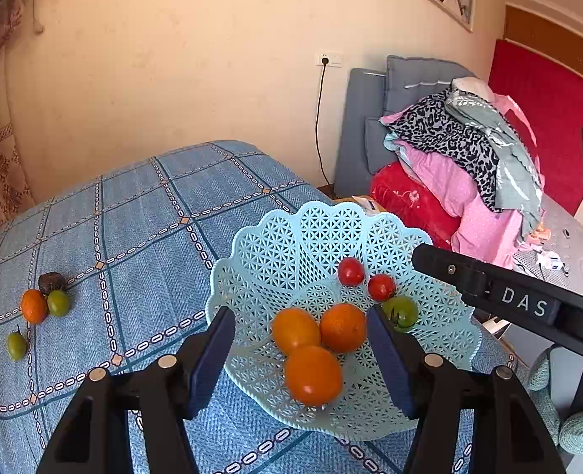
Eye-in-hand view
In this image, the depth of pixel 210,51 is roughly 84.2 centimetres.
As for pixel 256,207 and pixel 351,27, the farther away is pixel 351,27.
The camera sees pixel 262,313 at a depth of 20.6 centimetres.
